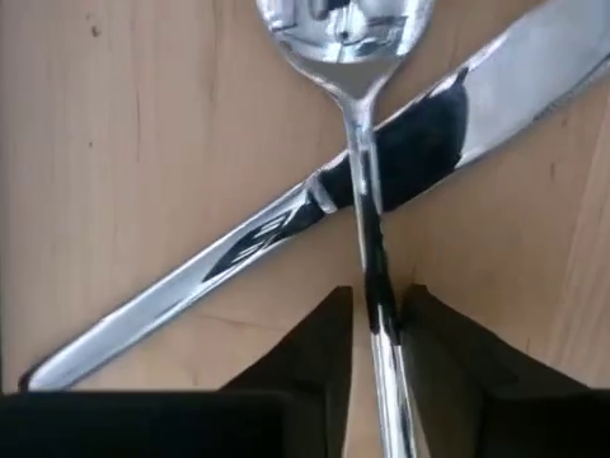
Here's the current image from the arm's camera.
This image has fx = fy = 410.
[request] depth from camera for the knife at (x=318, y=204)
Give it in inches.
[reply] About 4 in.
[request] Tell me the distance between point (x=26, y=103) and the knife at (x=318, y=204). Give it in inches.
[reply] About 3 in.
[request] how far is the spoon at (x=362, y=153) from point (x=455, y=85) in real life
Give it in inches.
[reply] About 1 in.
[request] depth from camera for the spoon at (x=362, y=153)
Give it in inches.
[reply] About 4 in.
